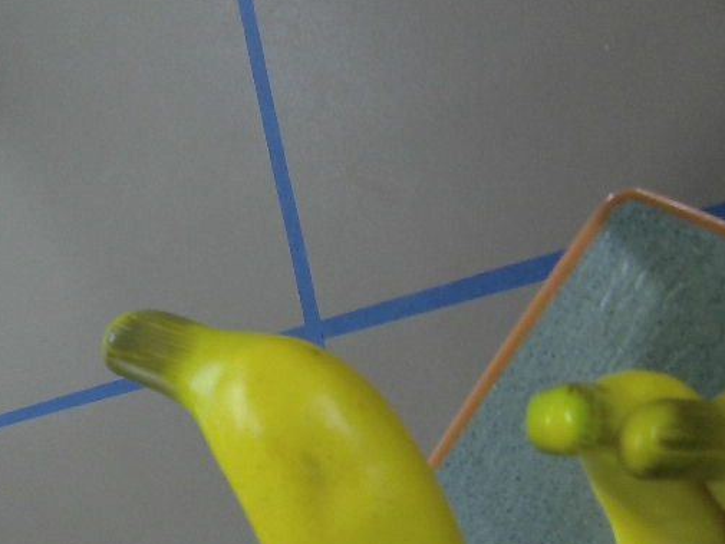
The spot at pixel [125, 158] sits 43.2 cm from the camera.
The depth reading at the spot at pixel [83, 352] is 46.0 cm.
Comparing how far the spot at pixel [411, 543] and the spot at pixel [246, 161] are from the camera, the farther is the spot at pixel [246, 161].
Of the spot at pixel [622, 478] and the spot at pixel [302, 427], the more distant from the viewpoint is the spot at pixel [622, 478].
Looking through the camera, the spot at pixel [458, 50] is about 29.5 cm away.
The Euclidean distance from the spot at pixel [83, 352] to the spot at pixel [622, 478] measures 38.9 cm.
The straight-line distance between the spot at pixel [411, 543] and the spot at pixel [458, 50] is 23.0 cm.
